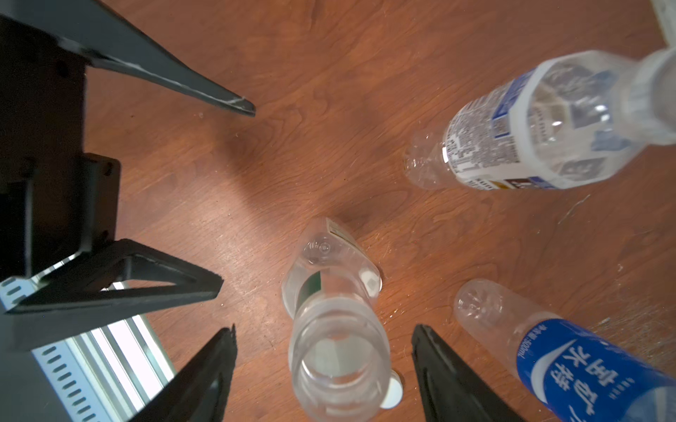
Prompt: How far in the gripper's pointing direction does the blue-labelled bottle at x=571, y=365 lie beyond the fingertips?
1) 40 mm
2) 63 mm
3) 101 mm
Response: 1) 40 mm

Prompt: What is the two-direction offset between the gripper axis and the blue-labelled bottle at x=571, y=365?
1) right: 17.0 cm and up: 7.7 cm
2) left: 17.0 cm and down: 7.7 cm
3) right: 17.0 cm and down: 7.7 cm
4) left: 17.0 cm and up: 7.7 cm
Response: 3) right: 17.0 cm and down: 7.7 cm

